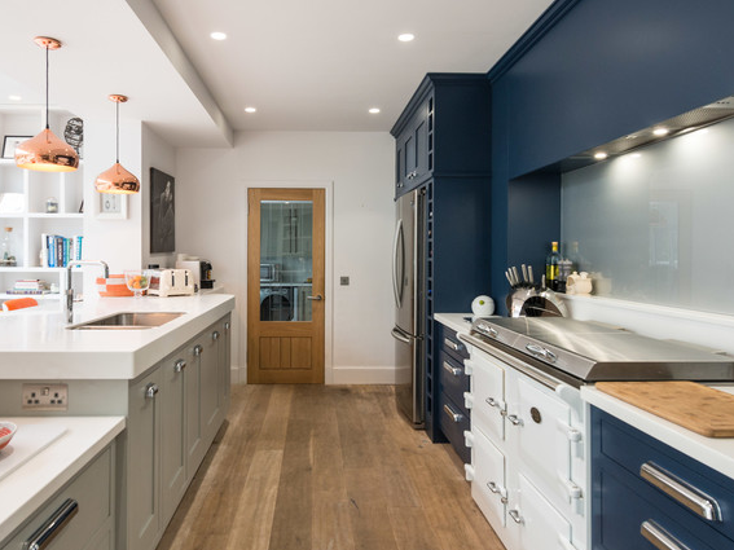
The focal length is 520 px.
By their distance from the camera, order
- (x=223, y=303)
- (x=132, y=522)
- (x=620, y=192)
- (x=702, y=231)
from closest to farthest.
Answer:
(x=132, y=522), (x=702, y=231), (x=620, y=192), (x=223, y=303)

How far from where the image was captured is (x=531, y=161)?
10.3 feet

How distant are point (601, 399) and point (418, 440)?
2.38 metres

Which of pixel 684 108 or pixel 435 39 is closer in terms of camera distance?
pixel 684 108

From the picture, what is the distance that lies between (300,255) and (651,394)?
13.5 ft

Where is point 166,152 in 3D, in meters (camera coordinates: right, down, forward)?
(-1.95, -1.19, 4.83)

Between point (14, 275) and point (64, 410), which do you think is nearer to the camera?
point (64, 410)

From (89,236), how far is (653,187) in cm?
393

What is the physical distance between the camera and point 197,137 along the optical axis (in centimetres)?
475

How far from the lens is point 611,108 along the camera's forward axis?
229cm

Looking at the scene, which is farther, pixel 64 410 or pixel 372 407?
pixel 372 407

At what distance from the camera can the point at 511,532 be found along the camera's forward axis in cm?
230

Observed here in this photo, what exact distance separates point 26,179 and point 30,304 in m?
1.50

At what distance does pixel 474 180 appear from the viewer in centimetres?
379

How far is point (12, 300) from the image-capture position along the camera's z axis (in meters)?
3.36

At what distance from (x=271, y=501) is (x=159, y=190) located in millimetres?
2965

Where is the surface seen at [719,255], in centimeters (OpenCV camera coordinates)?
(131, -8, 211)

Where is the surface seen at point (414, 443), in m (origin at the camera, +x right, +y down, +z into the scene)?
(0.31, 1.18, 3.75)

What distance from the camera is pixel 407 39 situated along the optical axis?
123 inches

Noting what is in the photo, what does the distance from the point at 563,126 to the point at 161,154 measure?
352 cm

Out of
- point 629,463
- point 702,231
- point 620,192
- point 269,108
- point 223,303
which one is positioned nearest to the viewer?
point 629,463

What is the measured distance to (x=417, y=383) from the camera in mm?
4090

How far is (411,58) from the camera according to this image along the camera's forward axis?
344cm
